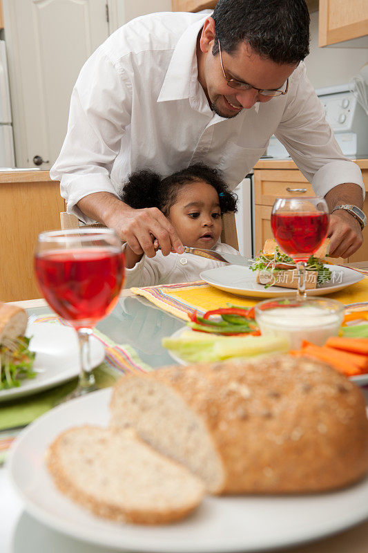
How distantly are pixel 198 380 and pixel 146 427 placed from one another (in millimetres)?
67

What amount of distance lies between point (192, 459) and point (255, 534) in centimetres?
8

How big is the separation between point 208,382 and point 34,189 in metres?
2.73

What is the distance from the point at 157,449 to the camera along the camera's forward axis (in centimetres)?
46

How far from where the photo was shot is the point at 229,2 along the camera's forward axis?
152 cm

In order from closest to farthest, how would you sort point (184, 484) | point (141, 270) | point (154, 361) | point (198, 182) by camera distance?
1. point (184, 484)
2. point (154, 361)
3. point (141, 270)
4. point (198, 182)

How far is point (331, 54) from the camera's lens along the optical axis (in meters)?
4.05

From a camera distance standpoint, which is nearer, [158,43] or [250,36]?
[250,36]

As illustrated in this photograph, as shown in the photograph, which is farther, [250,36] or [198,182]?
[198,182]

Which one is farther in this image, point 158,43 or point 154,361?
point 158,43

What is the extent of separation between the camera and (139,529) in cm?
37

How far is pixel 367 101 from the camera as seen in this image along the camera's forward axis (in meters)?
3.56

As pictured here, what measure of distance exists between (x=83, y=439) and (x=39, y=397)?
23 centimetres

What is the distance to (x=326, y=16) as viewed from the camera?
10.7 ft

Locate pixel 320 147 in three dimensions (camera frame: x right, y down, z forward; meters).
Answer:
(0.55, -0.52, 2.20)

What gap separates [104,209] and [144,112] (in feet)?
1.76

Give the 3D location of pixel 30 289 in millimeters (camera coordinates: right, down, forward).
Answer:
(-873, 77, 3098)

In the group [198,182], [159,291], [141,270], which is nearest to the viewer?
[159,291]

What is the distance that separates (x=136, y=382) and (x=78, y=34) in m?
5.13

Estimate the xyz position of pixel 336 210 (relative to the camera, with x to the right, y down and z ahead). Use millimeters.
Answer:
(484, -209, 1726)

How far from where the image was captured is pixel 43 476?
430mm

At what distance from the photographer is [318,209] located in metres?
1.02

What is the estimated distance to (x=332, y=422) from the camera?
422 mm
